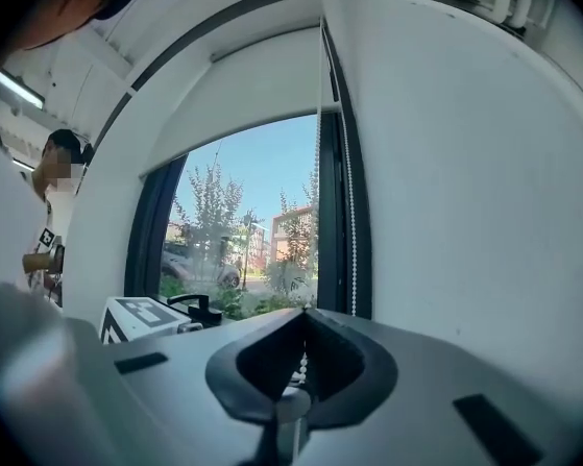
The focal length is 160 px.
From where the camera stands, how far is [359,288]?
0.198 m

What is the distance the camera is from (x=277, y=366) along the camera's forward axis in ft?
0.240

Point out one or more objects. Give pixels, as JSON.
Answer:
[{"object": "blind", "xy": [244, 105]}]

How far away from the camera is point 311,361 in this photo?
0.088 meters

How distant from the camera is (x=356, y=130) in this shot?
26.0cm

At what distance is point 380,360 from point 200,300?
1.490 feet

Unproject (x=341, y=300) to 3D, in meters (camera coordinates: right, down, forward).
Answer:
(0.081, 0.112, 0.239)

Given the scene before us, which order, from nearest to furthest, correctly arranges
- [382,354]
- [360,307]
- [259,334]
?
[382,354]
[259,334]
[360,307]

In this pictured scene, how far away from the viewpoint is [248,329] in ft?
0.241

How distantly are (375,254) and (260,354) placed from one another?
0.193 meters

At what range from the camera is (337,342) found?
2.74 inches

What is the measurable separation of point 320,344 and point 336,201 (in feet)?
0.802

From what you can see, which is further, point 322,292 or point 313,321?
point 322,292

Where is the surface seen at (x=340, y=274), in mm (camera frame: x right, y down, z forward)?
(82, 70, 250)

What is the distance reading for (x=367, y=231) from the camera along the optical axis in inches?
8.30

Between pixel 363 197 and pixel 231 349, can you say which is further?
pixel 363 197

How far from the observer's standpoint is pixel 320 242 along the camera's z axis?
274 millimetres

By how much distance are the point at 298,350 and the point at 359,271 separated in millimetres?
145
